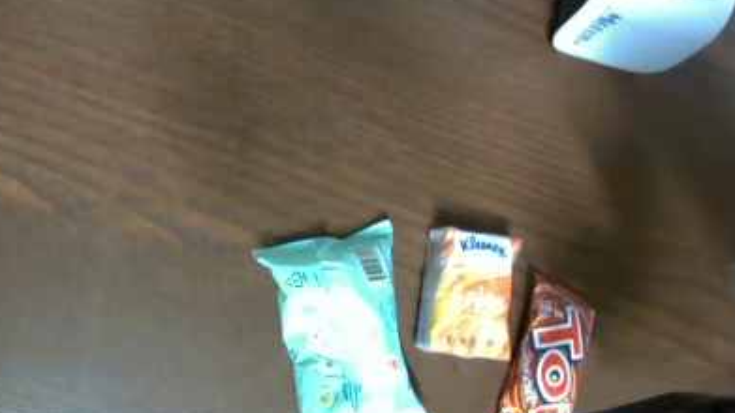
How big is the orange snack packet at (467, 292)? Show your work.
True span ≈ 7.0 cm
Edge pixels: (461, 355), (473, 234)
Apparent span = √((473 − 461)² + (355 − 234)²) = 122 px
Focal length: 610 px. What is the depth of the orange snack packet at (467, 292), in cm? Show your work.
Depth = focal length × true span / apparent span = 610 × 7.0 / 122 = 35.0 cm
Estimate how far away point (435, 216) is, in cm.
38.3
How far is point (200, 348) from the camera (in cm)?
35.4
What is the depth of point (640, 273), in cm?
40.6
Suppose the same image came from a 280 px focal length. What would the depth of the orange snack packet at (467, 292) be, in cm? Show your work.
Depth = focal length × true span / apparent span = 280 × 7.0 / 122 = 16.1 cm
